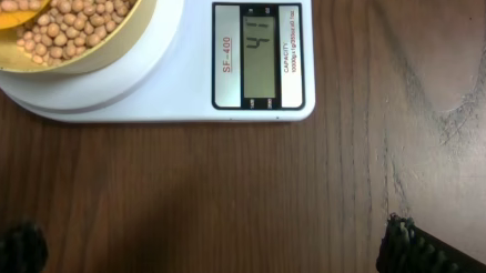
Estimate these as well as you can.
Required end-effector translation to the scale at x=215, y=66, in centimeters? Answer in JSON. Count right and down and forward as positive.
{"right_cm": 0, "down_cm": 0, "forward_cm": 14}
